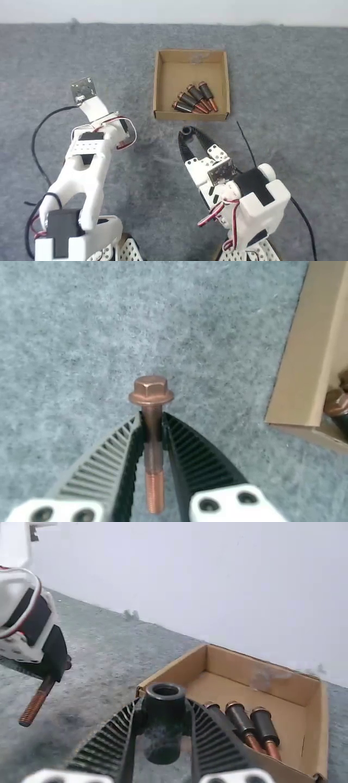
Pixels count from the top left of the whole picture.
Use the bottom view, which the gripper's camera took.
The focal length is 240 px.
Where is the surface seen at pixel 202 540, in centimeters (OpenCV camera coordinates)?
(3.9, -19.1, 41.7)

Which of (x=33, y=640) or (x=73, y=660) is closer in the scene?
(x=33, y=640)

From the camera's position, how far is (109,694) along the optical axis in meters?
0.267

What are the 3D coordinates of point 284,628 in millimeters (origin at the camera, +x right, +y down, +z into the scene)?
(170, -40, 397)

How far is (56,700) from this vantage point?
0.245 metres

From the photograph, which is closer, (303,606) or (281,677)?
(281,677)

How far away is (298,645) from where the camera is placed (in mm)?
394

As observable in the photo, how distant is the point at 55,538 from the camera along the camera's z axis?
0.571m

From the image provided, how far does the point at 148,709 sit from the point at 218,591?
1.170 ft

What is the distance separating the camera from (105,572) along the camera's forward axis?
532 mm

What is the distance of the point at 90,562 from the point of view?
0.543 metres

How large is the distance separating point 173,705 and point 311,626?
0.347 metres

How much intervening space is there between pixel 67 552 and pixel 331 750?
614 millimetres

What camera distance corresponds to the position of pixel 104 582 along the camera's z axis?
0.540 m

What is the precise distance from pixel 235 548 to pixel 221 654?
18.7 centimetres

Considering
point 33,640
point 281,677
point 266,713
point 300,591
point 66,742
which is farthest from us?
point 300,591

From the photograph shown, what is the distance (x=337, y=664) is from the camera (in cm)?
37.6
